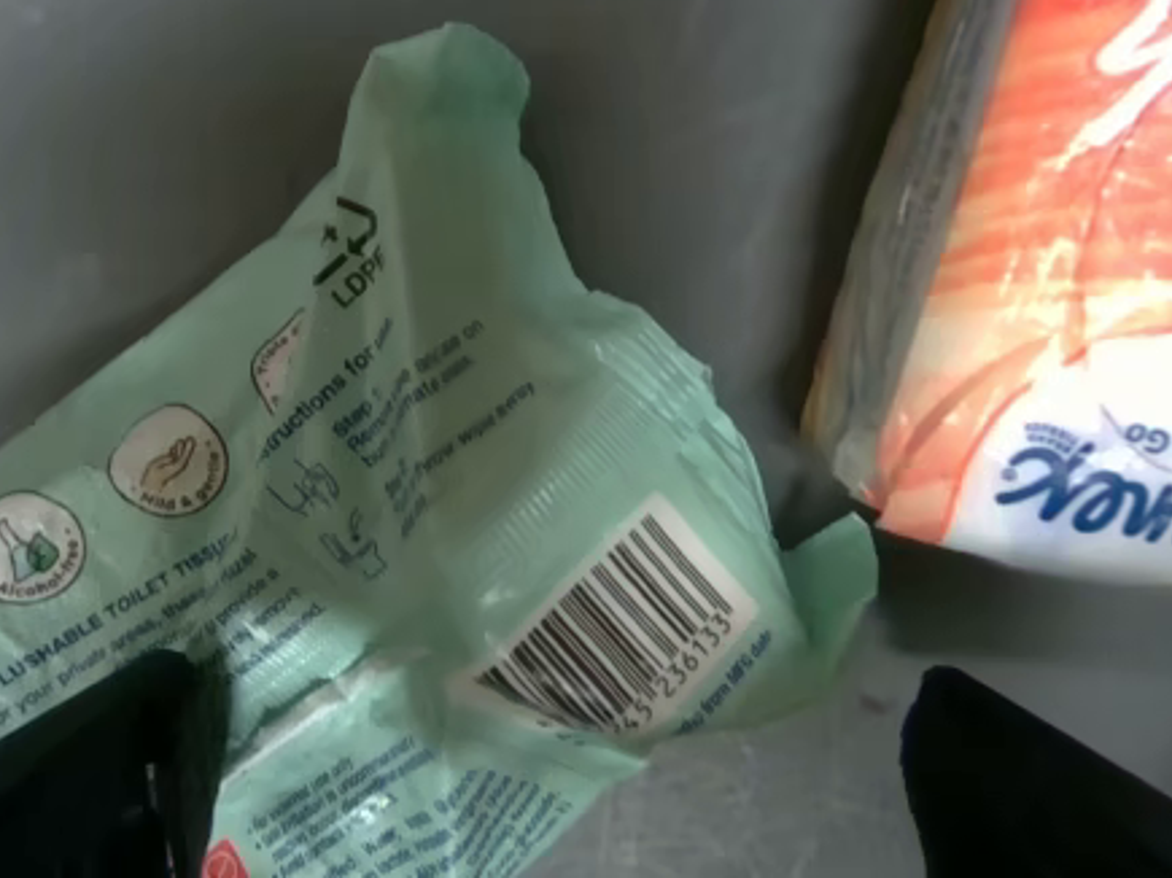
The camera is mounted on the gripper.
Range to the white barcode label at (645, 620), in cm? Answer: roughly 8.5 cm
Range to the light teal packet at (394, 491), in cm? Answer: roughly 8.6 cm
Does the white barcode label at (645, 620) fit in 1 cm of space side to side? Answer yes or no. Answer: no
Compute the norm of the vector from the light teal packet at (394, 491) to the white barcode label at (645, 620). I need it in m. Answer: roughly 0.028 m
